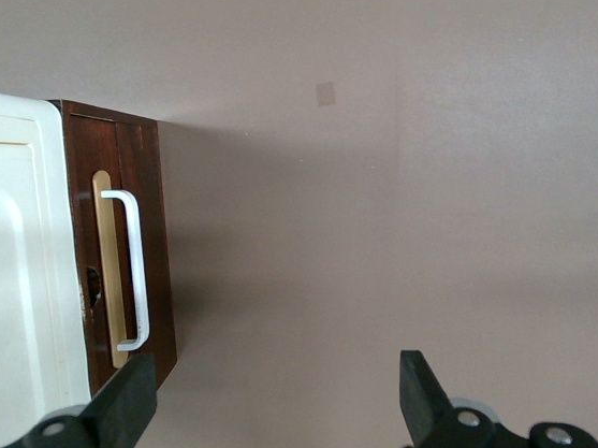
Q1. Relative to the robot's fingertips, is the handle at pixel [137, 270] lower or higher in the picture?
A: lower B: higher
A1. B

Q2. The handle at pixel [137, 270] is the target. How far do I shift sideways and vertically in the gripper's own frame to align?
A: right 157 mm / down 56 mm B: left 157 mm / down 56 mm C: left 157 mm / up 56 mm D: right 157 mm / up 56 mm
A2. B

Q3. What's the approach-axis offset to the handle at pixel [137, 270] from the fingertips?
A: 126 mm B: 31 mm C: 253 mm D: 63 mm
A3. C

